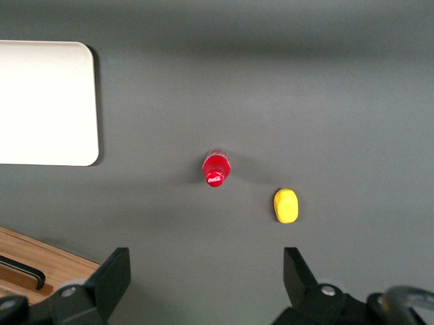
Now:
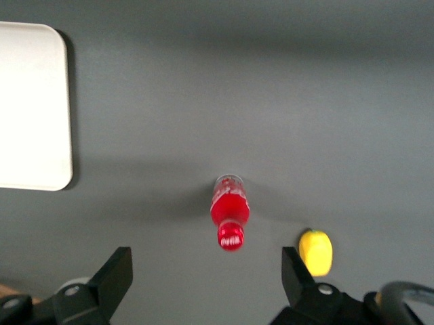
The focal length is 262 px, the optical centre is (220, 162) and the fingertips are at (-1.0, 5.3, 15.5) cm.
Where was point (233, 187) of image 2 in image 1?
[219, 153]
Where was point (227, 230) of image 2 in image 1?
[212, 172]
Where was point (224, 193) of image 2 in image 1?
[211, 155]
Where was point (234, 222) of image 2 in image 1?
[218, 169]
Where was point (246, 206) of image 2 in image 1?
[227, 164]
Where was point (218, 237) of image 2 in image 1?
[206, 179]
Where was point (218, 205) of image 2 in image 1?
[207, 162]
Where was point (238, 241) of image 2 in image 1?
[219, 179]
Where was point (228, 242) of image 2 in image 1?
[212, 179]
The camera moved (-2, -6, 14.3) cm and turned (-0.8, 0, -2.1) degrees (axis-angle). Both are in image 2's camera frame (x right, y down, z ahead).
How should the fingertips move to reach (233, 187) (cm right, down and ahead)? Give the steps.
Same point in image 1: (219, 153)
Lens distortion: small
Without the rotation = (219, 153) rotated by (0.8, 0, 2.1) degrees = (219, 149)
Shift in y = 149 - 187 = -38 px
Pixels from centre = 149 - 162 = -13 px
Depth = (focal length × move down - pixels from centre × move ahead) / shift = (262 × (-6) - (-13) × 14.3) / (-38) = (-1572 - (-185.9)) / (-38) = -1386.1 / (-38) = 36.5 cm
Right of the camera = (x - centre x) × depth / focal length = (233 - 220) × 36.5 / 262 = 1.8 cm
Down from the camera = (y - centre y) × depth / focal length = (187 - 162) × 36.5 / 262 = 3.5 cm
Offset = (right, down, depth) - fingertips = (1.8, 3.5, 36.5) - (-1.0, 5.3, 15.5) = (2.8, -1.8, 21.0) cm
Is that point where the fingertips would close? no
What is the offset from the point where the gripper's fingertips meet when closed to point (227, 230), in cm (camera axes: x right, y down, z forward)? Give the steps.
Same point in image 1: (212, 172)
Lens distortion: small
Without the rotation = (212, 172) rotated by (0.8, 0, 2.1) degrees = (212, 168)
Shift in y = 168 - 230 = -62 px
Pixels from centre = 168 - 162 = 6 px
Depth = (focal length × move down - pixels from centre × move ahead) / shift = (262 × (-6) - 6 × 14.3) / (-62) = (-1572 - 85.8) / (-62) = -1657.8 / (-62) = 26.7 cm
Right of the camera = (x - centre x) × depth / focal length = (227 - 220) × 26.7 / 262 = 0.7 cm
Down from the camera = (y - centre y) × depth / focal length = (230 - 162) × 26.7 / 262 = 6.9 cm
Offset = (right, down, depth) - fingertips = (0.7, 6.9, 26.7) - (-1.0, 5.3, 15.5) = (1.7, 1.6, 11.2) cm
Is that point where the fingertips would close? no
